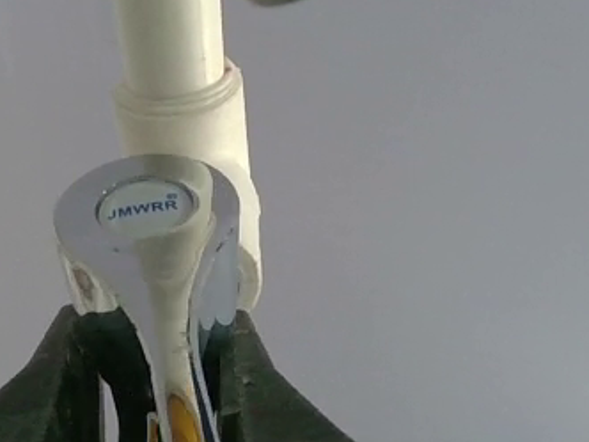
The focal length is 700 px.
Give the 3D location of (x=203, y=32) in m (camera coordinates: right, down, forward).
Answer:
(-0.020, -0.041, 0.150)

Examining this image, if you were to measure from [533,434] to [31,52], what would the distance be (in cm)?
54.4

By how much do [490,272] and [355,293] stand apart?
0.108m

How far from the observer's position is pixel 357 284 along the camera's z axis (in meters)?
0.585

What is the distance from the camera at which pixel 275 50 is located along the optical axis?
0.495 m

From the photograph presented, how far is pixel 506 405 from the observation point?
64.8cm

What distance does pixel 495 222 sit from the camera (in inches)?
22.23

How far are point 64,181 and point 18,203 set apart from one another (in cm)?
4.3

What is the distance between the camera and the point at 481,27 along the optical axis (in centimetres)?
49.6

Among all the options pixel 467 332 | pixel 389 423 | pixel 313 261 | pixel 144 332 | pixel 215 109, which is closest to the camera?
pixel 144 332

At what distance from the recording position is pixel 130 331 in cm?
11.7

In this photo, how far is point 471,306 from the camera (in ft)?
1.961

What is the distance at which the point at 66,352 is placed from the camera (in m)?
0.108

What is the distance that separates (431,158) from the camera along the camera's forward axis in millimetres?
537

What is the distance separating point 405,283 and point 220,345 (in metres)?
0.474

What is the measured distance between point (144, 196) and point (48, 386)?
0.172 ft

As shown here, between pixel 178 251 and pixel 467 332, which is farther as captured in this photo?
pixel 467 332

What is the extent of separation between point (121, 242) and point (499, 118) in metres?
0.444

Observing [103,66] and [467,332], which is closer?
[103,66]

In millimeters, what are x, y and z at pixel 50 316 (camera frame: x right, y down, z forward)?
(-211, 83, 580)

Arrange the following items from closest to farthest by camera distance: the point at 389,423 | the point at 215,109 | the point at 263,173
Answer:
the point at 215,109, the point at 263,173, the point at 389,423

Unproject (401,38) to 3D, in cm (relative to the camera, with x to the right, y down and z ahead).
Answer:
(7.2, -12.6, 49.4)

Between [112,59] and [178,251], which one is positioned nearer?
[178,251]
